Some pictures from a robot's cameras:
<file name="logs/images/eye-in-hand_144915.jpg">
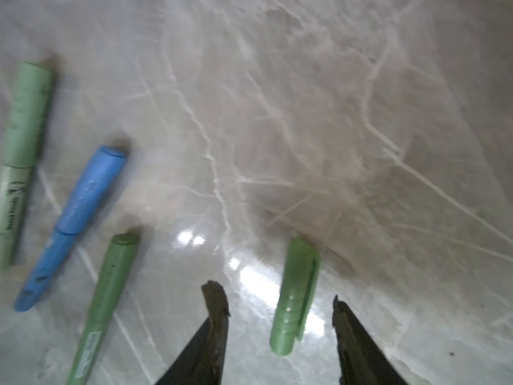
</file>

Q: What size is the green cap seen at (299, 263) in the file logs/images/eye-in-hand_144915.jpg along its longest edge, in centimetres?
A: Roughly 6.4 centimetres at its longest.
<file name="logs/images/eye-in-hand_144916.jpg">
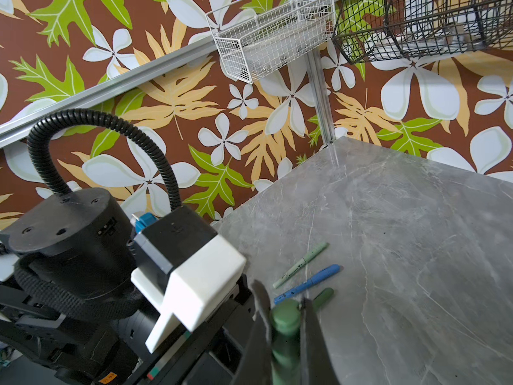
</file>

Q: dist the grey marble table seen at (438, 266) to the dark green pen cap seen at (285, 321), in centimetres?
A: It's about 39.5 centimetres.
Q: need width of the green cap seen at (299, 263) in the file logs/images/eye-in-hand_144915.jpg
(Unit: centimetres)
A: Around 1.8 centimetres, I'd say.
